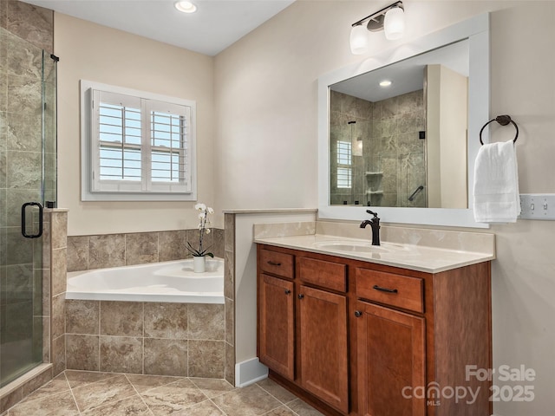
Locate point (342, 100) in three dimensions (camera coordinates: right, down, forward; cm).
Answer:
(44, -73, 248)

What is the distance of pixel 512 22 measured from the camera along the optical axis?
5.43 ft

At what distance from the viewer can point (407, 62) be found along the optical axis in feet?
6.88

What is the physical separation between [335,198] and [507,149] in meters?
1.14

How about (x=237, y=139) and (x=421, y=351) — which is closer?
(x=421, y=351)

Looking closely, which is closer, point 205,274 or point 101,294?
point 101,294

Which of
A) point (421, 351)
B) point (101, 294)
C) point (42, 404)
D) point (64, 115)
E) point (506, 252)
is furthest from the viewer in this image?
point (64, 115)

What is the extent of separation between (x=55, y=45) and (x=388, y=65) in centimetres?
271

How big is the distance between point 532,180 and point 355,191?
39.9 inches

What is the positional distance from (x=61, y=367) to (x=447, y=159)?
2776mm

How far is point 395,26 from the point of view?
6.76 ft

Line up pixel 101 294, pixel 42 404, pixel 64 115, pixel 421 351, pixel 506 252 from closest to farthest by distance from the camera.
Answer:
pixel 421 351, pixel 506 252, pixel 42 404, pixel 101 294, pixel 64 115

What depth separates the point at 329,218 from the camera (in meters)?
2.56

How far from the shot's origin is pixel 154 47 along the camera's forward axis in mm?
3508

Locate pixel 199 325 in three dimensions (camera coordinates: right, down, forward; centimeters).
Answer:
(-51, 77, 236)

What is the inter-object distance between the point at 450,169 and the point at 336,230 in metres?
0.87

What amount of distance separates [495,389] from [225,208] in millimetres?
2698

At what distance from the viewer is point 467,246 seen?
1.79 metres

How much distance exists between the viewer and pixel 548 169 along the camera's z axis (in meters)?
1.54

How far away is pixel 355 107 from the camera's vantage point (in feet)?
7.91

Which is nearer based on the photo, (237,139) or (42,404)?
(42,404)

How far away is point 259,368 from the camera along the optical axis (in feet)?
7.71

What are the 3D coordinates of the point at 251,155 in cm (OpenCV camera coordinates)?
(-25, -49, 337)
